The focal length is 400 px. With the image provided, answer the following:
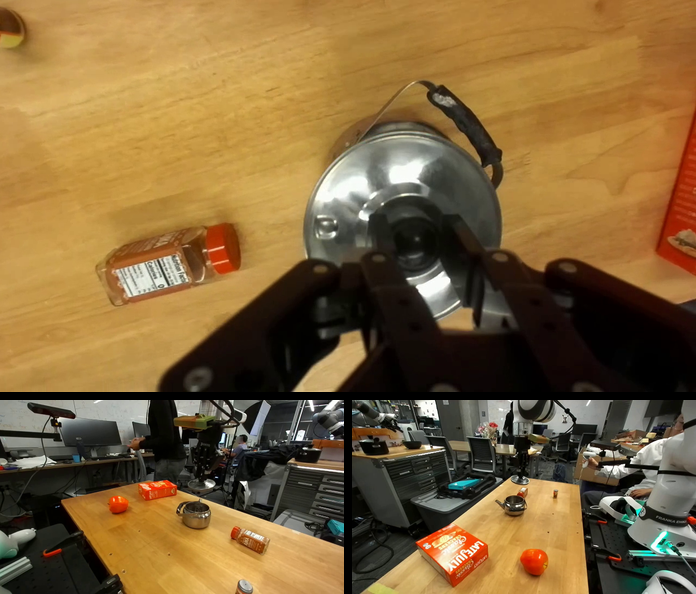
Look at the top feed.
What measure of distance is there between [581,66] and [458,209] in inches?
10.38

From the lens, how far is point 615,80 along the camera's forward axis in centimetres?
36.3

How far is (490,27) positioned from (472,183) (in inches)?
8.52

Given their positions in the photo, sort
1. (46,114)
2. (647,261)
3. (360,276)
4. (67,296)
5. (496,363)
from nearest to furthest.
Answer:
(496,363) → (360,276) → (46,114) → (67,296) → (647,261)

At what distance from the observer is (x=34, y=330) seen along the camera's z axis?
38.2cm

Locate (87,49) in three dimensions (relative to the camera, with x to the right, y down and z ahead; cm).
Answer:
(-20.6, -11.7, 31.5)

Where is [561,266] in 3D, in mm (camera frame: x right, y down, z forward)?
(65, 21, 122)

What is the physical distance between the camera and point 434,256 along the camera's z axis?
16.9cm

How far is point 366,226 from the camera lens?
0.181 meters

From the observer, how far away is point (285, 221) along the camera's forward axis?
0.377 m

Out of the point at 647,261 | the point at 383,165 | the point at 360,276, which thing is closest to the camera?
the point at 360,276

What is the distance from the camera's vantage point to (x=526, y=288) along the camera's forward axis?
0.104 metres

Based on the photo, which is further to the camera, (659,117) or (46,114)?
(659,117)

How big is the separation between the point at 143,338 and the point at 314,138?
10.41 inches

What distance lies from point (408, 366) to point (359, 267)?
53 millimetres

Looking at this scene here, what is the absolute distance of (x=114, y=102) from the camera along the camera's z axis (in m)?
0.328

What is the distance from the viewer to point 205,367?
8.2 cm

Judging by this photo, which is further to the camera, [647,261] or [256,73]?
[647,261]

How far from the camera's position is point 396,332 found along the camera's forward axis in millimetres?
86

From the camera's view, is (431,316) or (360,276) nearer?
(431,316)

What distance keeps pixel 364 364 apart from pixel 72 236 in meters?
0.371

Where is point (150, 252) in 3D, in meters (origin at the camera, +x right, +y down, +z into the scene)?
(-0.165, 0.046, 0.331)

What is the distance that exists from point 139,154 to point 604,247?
0.461 m
